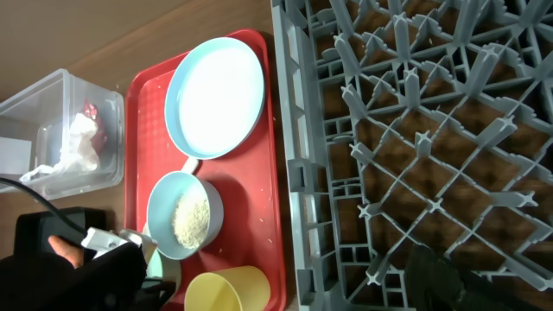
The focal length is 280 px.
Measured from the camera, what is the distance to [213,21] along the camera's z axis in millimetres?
466

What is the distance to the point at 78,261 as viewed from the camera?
512 millimetres

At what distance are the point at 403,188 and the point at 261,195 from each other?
0.571 ft

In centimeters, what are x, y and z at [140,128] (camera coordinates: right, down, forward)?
(-24.5, -4.9, 51.3)

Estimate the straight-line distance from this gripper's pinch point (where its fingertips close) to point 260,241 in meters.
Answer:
0.28

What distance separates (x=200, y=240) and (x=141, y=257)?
0.31 metres

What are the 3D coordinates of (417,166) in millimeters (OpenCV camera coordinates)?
(149, 12, 289)

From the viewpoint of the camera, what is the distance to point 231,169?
0.41m

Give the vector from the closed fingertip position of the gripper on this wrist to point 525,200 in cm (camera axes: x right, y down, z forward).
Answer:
(16.9, -0.4, 9.1)

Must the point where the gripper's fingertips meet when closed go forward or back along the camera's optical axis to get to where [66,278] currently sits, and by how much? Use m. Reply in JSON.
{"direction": "back", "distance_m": 0.028}

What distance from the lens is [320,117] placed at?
33.3 cm

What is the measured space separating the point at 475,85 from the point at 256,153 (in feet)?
0.84

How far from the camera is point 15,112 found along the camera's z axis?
598 millimetres

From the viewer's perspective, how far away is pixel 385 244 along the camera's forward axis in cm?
29.3

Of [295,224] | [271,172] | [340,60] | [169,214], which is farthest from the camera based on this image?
[169,214]

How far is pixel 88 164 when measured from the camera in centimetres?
48.9

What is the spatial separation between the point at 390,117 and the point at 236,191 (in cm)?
22.2

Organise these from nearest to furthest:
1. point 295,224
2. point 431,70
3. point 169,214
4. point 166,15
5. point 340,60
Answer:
point 295,224, point 431,70, point 340,60, point 169,214, point 166,15

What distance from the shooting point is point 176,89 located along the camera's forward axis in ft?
1.51

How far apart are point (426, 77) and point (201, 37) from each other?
356mm

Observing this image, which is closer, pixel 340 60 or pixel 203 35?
pixel 340 60

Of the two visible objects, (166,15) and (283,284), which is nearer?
(283,284)

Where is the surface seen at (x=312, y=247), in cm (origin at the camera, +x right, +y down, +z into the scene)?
(3.6, 8.6, 26.0)

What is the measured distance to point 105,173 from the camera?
523 millimetres

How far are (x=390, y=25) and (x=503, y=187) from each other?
201 millimetres

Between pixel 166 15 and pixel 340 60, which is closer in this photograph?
pixel 340 60

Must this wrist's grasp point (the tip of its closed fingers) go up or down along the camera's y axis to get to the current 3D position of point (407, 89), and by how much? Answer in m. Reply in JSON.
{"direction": "up", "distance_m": 0.095}
